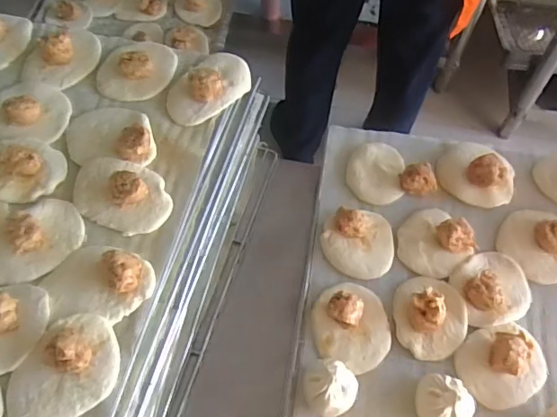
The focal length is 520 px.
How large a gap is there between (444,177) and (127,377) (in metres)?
0.443

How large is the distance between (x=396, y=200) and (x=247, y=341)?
25.6 centimetres

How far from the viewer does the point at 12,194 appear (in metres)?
0.559

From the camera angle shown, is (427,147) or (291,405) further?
(427,147)

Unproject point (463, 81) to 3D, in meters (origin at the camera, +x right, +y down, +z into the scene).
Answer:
(0.606, -0.417, 1.737)

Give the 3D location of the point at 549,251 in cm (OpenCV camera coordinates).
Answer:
(31.3, 4.9, 61.8)

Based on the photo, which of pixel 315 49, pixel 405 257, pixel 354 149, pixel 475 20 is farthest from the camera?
pixel 475 20

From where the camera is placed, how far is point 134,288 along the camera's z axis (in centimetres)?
50.3

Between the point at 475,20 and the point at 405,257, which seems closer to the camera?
the point at 405,257

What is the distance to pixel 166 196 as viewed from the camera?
0.559 metres

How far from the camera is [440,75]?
1.752m

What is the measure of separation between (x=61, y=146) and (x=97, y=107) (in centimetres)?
6.9

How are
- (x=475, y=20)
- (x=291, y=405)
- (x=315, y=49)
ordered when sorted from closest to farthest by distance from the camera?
1. (x=291, y=405)
2. (x=315, y=49)
3. (x=475, y=20)

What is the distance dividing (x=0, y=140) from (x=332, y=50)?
33.28 inches

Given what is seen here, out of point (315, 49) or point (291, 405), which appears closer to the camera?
point (291, 405)

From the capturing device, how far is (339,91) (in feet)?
4.998

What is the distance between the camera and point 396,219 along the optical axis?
2.117ft

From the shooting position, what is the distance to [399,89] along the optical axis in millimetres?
1299

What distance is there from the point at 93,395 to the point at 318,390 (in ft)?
0.687

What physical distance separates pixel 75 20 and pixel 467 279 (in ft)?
2.897

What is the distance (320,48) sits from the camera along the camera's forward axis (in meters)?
1.225

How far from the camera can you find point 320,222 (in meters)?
0.645

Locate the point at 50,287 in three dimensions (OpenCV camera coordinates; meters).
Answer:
(-0.225, 0.078, 0.507)
